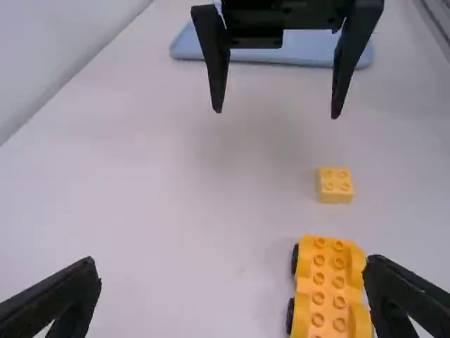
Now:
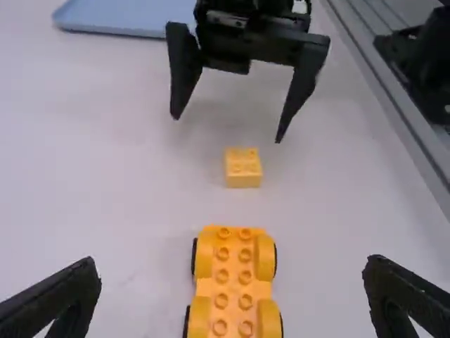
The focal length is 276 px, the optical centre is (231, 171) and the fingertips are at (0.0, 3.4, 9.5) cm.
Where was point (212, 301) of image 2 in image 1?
[311, 297]
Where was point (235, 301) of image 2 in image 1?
[330, 300]
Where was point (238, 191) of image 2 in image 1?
[331, 206]
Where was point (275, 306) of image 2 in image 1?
[365, 311]
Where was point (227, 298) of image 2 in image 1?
[323, 297]
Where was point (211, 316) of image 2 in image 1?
[310, 309]
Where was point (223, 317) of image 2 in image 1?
[321, 312]
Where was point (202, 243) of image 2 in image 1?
[302, 249]
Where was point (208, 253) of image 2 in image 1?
[307, 257]
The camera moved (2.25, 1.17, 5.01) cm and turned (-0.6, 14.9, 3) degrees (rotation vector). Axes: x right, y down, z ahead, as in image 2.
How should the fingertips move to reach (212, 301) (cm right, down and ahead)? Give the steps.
Same point in image 1: (311, 297)
Lens distortion: small
With the camera's turn undone = (311, 297) rotated by (0.6, -14.9, -3) degrees = (243, 286)
Parallax in x = 243 - 212 = 31 px
Pixels from centre = 243 - 231 = 12 px
Depth = (focal length * move right - pixels from centre * move ahead) / parallax = (276 * 2.25 - 12 * 5.01) / 31 = (621 - 60.12) / 31 = 560.88 / 31 = 18.1 cm
Right of the camera = (x - centre x) * depth / focal length = (212 - 231) * 18.1 / 276 = -1.2 cm
Down from the camera = (y - centre y) * depth / focal length = (301 - 171) * 18.1 / 276 = 8.5 cm
From the fingertips = (right, down, depth) - fingertips = (-1.2, 8.5, 18.1) - (0.0, 3.4, 9.5) = (-1.2, 5.1, 8.6) cm
Would closing now pinch that exact spot? no
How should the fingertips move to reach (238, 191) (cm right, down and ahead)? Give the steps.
Same point in image 1: (331, 206)
Lens distortion: small
With the camera's turn undone = (331, 206) rotated by (0.6, -14.9, -3) degrees = (257, 198)
Parallax in x = 257 - 238 = 19 px
Pixels from centre = 257 - 231 = 26 px
Depth = (focal length * move right - pixels from centre * move ahead) / parallax = (276 * 2.25 - 26 * 5.01) / 19 = (621 - 130.26) / 19 = 490.74 / 19 = 25.8 cm
Right of the camera = (x - centre x) * depth / focal length = (238 - 231) * 25.8 / 276 = 0.7 cm
Down from the camera = (y - centre y) * depth / focal length = (191 - 171) * 25.8 / 276 = 1.9 cm
From the fingertips = (right, down, depth) - fingertips = (0.7, 1.9, 25.8) - (0.0, 3.4, 9.5) = (0.7, -1.5, 16.3) cm
Would closing now pinch that exact spot? no
